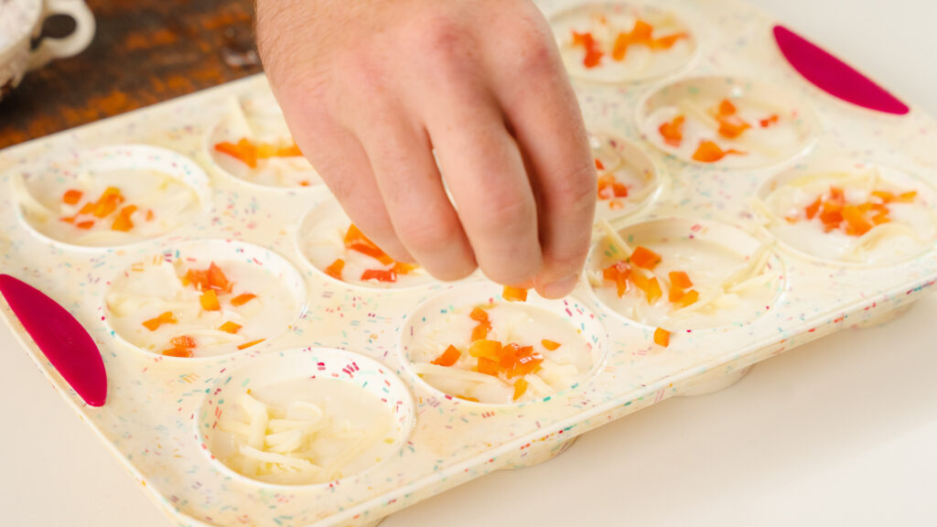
[request] What distance is the pink silicone handle located at (834, 74) from the camera at (centimeters)?
[reply] The camera is 60.6 cm from the pink silicone handle located at (834, 74).
[request] What's the overall length of the food in mold located at (305, 417) (centimeters)?
[reply] Best guess, 6.9 cm.
[request] Please report the distance between the lens and the food in mold located at (305, 417). I need it in centimeters.
[reply] I'd estimate 48.0 cm.
